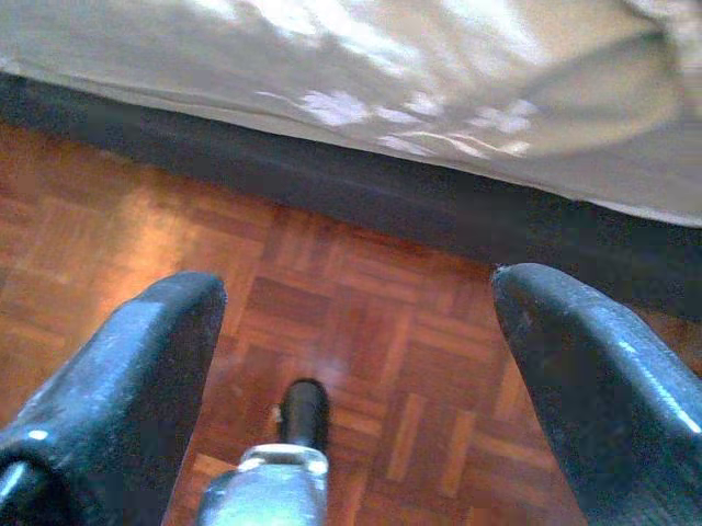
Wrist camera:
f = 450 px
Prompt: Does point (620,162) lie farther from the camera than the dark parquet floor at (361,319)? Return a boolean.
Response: False

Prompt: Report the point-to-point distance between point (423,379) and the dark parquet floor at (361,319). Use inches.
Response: 5.2in.

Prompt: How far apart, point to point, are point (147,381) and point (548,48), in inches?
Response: 10.9in.

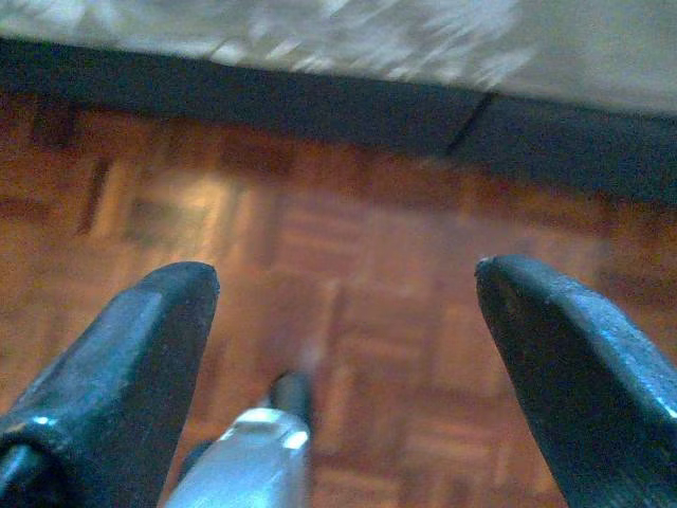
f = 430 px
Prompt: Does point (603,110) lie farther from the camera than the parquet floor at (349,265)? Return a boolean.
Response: False

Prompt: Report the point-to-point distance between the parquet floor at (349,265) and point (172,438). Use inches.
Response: 23.7in.

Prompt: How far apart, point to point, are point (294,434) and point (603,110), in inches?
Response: 17.1in.

